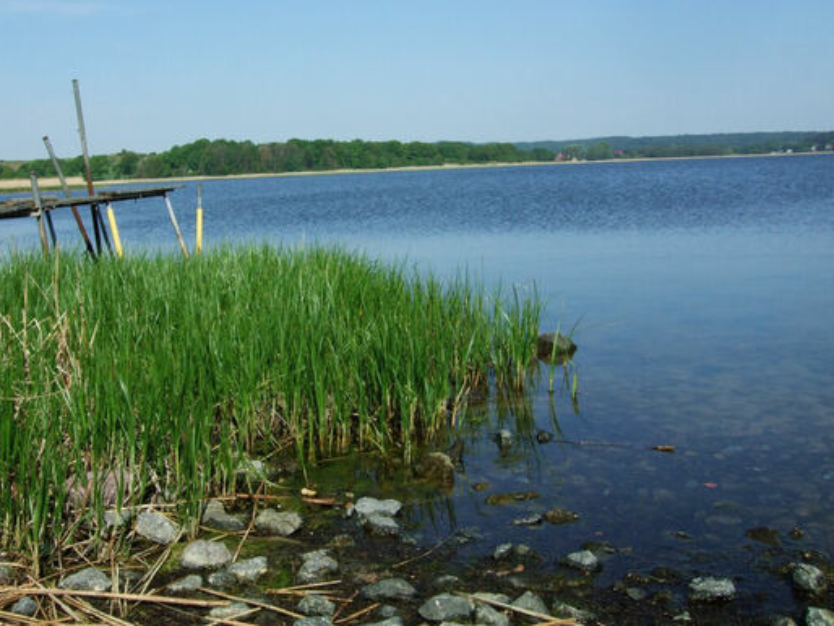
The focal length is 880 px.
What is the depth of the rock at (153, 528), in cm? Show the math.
Edge pixels: (135, 520), (178, 535)
True span ≈ 25.3 cm
Apparent span = sqrt((178 - 135)^2 + (535 - 520)^2) = 46 px
Distance from the camera = focal length * true span / apparent span = 880 * 25.3 / 46 = 484.0 cm
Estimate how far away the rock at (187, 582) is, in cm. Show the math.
Edge pixels: (165, 590), (204, 581)
True span ≈ 19.5 cm
Apparent span = sqrt((204 - 165)^2 + (590 - 581)^2) = 40 px
Distance from the camera = focal length * true span / apparent span = 880 * 19.5 / 40 = 429.0 cm
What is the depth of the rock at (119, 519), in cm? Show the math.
Edge pixels: (103, 517), (135, 515)
True span ≈ 17.5 cm
Apparent span = sqrt((135 - 103)^2 + (517 - 515)^2) = 32 px
Distance from the camera = focal length * true span / apparent span = 880 * 17.5 / 32 = 481.2 cm
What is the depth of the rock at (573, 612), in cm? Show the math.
Edge pixels: (552, 605), (594, 620)
True span ≈ 19.8 cm
Apparent span = sqrt((594 - 552)^2 + (620 - 605)^2) = 45 px
Distance from the camera = focal length * true span / apparent span = 880 * 19.8 / 45 = 387.2 cm
